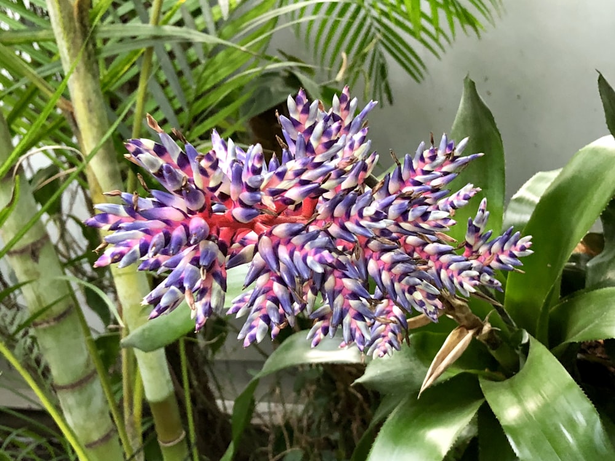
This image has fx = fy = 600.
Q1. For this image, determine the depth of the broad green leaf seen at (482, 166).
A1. 0.515m.

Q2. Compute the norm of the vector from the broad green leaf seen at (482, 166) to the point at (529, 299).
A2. 0.120m.

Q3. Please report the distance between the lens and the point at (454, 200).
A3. 0.353m.

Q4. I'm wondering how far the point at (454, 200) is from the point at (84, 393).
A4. 0.342m.

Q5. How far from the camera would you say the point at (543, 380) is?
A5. 0.408m.

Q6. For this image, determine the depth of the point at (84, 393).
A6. 0.498m.

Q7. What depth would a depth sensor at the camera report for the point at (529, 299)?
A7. 0.514m.

